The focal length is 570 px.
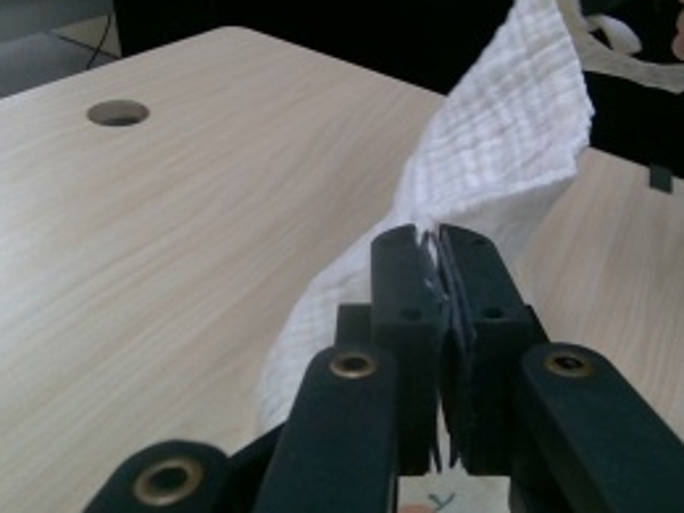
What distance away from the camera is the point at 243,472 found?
6.4 cm

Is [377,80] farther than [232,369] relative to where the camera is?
Yes

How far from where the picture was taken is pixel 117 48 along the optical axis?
1.926m

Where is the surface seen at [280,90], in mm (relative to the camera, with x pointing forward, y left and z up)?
(562, 60, 164)

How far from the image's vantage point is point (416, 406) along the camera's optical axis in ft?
0.258

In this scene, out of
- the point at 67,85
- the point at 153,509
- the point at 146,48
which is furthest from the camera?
the point at 146,48

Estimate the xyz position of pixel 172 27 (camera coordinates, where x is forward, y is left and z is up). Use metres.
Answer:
(1.237, 0.366, 0.496)

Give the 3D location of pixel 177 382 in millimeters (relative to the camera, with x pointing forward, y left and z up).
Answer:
(293, 82, -63)

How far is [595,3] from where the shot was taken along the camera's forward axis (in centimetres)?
24.8

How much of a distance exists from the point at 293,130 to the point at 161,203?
0.150m

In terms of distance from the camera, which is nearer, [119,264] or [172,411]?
[172,411]

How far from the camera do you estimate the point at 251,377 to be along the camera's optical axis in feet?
0.979

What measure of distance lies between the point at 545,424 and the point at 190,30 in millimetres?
1318

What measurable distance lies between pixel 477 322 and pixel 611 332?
31.6 centimetres

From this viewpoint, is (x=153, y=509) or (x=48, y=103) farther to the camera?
(x=48, y=103)

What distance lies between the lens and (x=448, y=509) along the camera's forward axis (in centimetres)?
25.5

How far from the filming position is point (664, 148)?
79.8cm

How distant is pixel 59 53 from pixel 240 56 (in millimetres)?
1559

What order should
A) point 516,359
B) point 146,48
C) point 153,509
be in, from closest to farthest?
point 153,509, point 516,359, point 146,48

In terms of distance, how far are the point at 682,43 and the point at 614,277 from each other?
159 mm

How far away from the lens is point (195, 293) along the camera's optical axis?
340 mm

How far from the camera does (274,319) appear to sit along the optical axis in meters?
0.330

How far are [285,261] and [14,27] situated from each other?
1520mm
